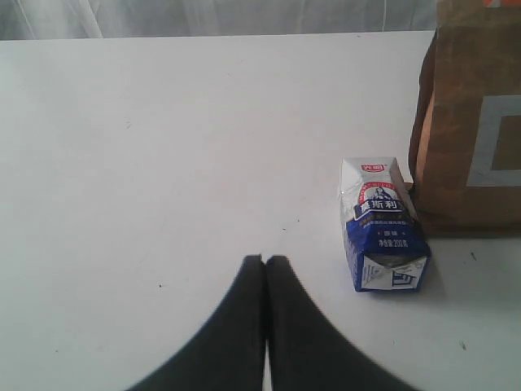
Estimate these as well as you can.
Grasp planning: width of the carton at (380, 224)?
5.0cm
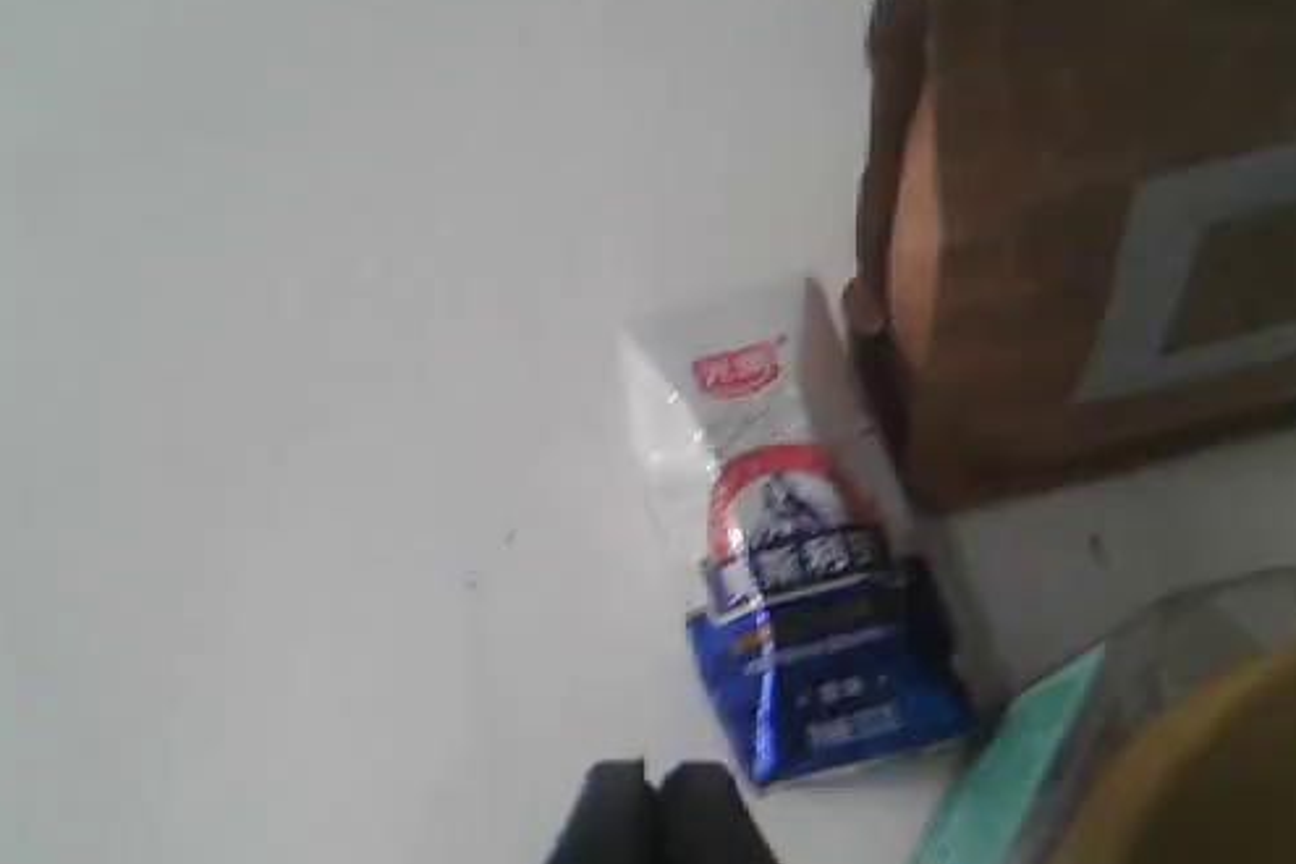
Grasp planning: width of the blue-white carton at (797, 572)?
4.9cm
